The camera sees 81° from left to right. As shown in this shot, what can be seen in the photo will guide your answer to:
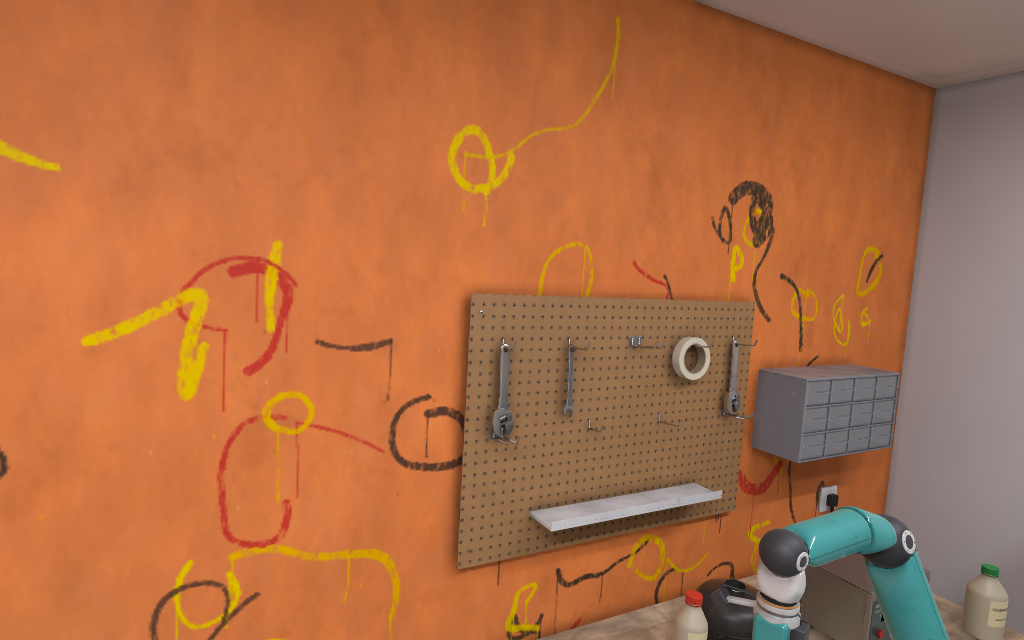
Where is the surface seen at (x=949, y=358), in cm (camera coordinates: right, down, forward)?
(149.1, 13.1, 205.3)

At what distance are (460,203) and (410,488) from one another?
62.1cm

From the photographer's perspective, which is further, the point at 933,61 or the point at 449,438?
the point at 933,61

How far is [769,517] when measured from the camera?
1.908m

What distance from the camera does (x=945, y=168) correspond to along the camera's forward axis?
2.067 metres

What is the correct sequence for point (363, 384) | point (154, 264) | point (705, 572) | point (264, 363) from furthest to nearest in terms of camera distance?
point (705, 572) → point (363, 384) → point (264, 363) → point (154, 264)

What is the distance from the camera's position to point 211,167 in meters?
1.049

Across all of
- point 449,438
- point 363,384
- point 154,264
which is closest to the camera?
point 154,264

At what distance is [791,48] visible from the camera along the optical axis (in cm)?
172.1

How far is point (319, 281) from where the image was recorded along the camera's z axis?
1158 millimetres

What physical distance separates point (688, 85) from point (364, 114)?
0.860 meters

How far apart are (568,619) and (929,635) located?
0.803 meters

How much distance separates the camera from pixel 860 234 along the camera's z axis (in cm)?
197.6

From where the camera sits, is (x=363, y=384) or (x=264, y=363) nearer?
(x=264, y=363)

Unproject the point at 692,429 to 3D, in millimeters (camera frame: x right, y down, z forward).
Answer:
(498, 302, 1662)

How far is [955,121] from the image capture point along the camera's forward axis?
204.1cm

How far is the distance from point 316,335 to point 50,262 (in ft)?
1.408

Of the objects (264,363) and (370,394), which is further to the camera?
(370,394)

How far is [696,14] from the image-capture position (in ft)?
5.047

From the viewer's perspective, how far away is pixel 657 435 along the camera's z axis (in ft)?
5.252

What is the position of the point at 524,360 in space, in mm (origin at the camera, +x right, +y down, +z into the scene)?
(29, 92, 1374)

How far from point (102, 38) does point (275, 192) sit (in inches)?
13.29

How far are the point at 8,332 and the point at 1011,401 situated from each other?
256.0 cm
